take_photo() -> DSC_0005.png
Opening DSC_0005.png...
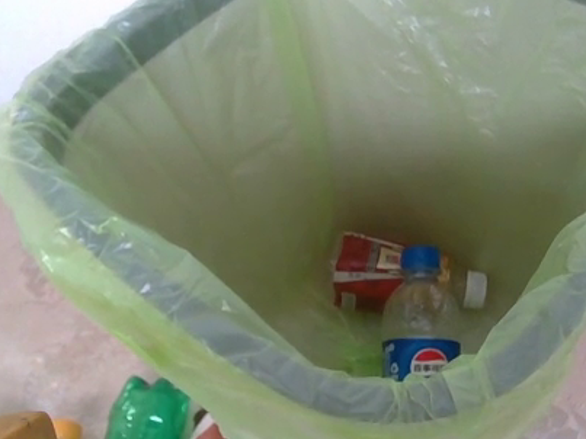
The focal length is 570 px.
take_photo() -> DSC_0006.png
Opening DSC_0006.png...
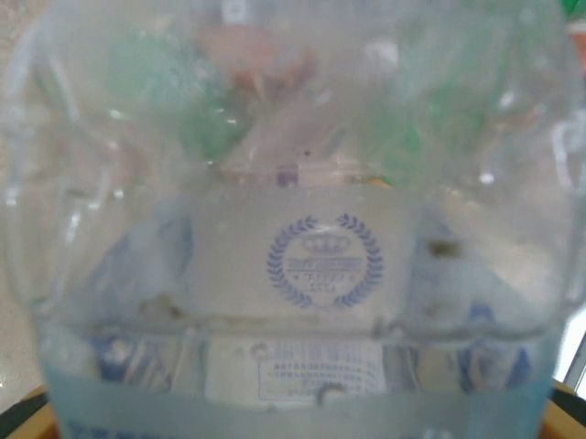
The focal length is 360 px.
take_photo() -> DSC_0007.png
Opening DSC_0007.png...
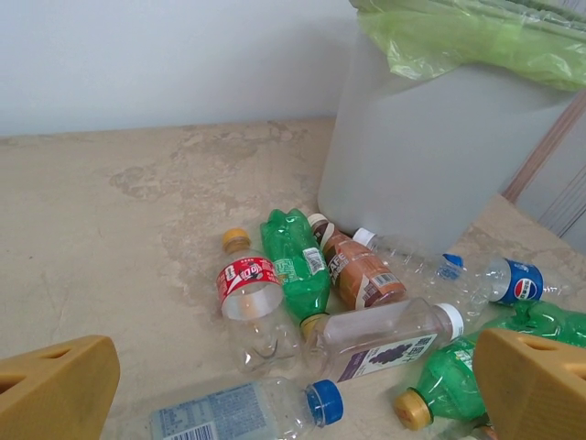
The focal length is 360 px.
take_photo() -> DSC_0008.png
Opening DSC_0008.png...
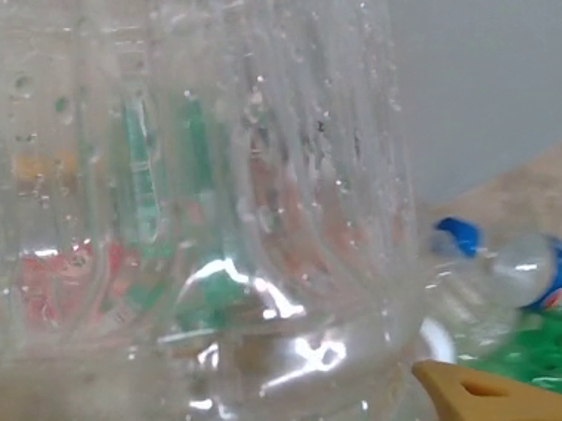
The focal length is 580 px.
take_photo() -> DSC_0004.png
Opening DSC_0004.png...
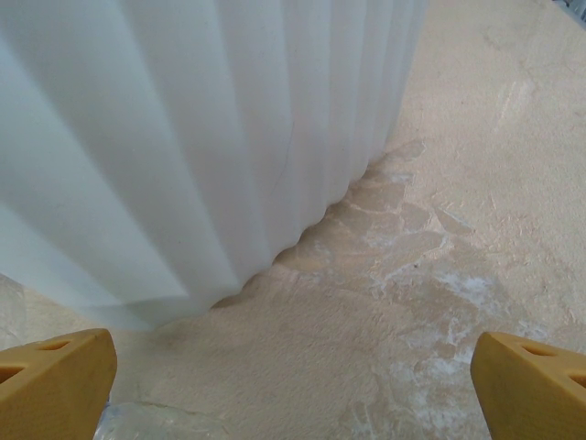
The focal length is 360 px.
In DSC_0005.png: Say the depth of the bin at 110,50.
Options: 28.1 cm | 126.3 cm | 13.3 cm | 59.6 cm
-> 28.1 cm
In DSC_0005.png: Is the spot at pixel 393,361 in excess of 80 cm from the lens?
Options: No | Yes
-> No
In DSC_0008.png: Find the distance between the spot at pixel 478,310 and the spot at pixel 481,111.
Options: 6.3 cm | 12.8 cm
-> 12.8 cm
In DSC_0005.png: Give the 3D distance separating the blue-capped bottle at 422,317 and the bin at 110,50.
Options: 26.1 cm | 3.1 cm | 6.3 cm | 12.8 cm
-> 26.1 cm
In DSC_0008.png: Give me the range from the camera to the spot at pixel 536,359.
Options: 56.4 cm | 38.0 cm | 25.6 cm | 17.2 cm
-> 38.0 cm
